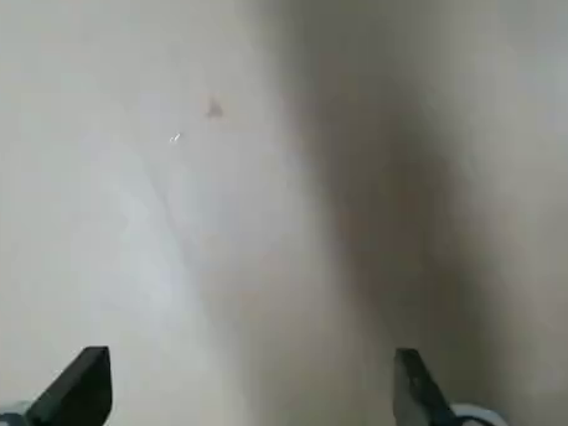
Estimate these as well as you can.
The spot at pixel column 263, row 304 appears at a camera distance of 55 centimeters.
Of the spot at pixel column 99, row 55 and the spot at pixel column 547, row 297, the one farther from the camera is the spot at pixel column 547, row 297.
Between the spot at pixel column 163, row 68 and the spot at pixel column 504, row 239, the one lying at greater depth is the spot at pixel column 504, row 239.
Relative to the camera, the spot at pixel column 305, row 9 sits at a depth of 46 centimeters.
